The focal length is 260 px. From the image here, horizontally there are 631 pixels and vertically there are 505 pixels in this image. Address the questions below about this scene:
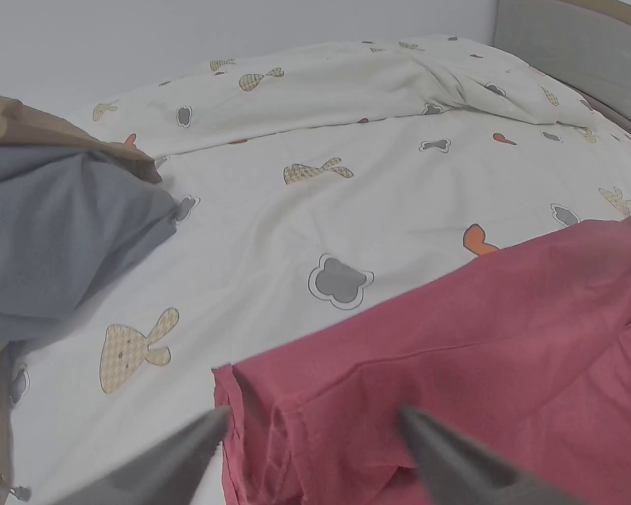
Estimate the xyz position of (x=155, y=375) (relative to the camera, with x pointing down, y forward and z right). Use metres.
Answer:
(0.086, 0.157, -0.114)

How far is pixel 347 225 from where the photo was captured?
241mm

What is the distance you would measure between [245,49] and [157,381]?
92.2cm

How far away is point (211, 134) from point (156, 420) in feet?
1.455

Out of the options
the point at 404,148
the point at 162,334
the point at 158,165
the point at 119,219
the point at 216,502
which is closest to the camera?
the point at 216,502

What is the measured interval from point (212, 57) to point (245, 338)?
0.894 m

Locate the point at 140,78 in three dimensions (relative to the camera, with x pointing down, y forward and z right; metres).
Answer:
(-0.563, 0.654, -0.543)

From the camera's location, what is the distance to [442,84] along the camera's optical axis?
0.411 meters

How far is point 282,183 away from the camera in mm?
306

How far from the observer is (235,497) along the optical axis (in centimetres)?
10.3

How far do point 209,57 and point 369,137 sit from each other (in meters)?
0.682

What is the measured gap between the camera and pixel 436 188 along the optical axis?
27.3 centimetres

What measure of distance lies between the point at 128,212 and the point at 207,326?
150mm

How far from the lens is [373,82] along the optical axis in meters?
0.414

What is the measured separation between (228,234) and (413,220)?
0.176m

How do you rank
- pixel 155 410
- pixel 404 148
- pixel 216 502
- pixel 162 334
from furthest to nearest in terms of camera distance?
pixel 404 148
pixel 162 334
pixel 155 410
pixel 216 502

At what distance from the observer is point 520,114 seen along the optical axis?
0.406 metres

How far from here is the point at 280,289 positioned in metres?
0.196

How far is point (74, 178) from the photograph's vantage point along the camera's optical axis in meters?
0.186

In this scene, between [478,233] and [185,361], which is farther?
[478,233]

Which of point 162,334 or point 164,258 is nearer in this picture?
point 162,334

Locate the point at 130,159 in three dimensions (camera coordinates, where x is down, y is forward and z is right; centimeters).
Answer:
(-11.8, 27.4, -22.4)
